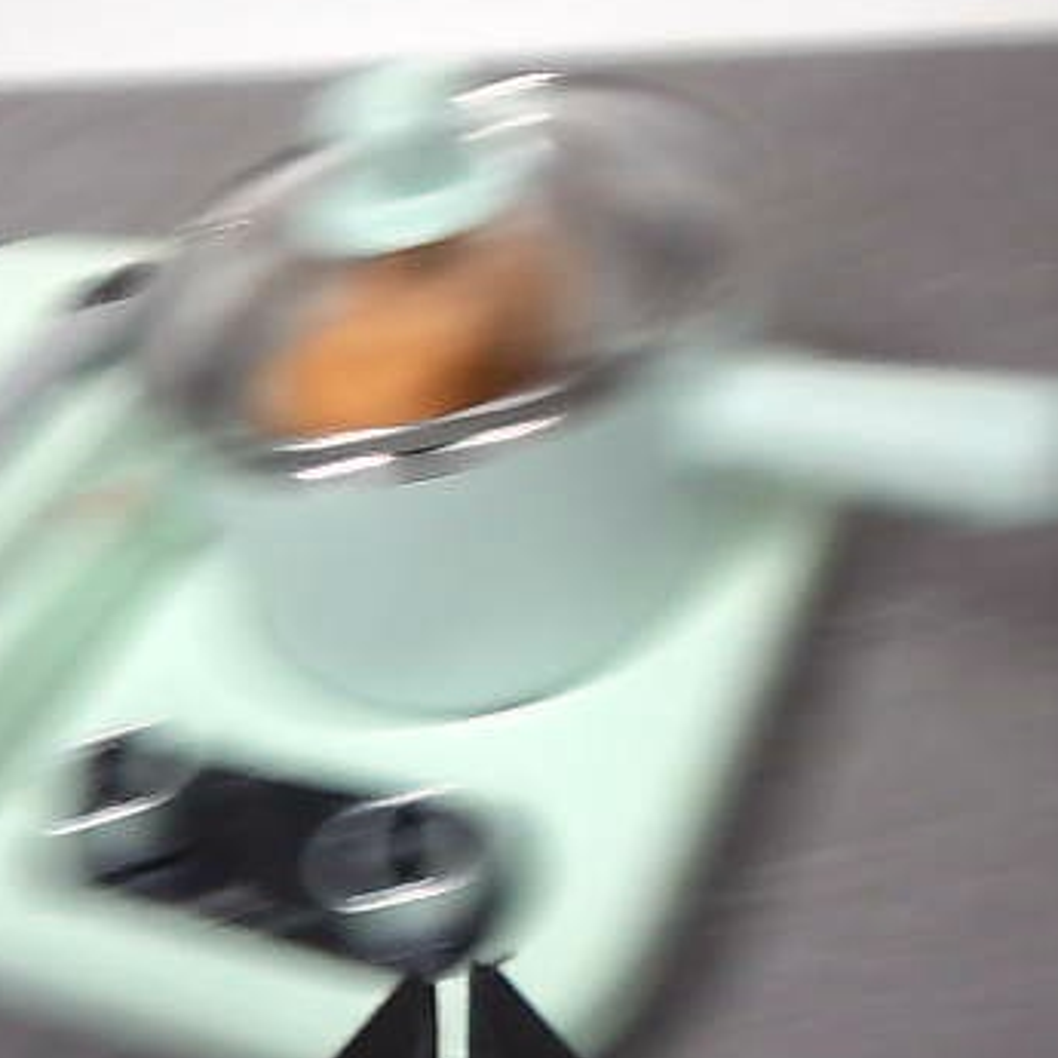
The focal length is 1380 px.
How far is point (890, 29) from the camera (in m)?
0.670
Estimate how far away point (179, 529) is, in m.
0.430
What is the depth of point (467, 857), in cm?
31.0
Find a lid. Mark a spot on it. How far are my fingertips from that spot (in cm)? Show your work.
Where the fingertips would meet: at (455, 1017), depth ≈ 12.3 cm
Lid: at (470, 246), depth ≈ 34.8 cm
Ahead = object depth - fingertip depth = 34.8 - 12.3 = 22.5 cm
Right of the fingertips ≈ 0.6 cm
Down from the fingertips ≈ -14.0 cm
Distance = √(ahead² + right² + down²) = √(22.5² + 0.6² + (-14.0)²) = 26.5 cm
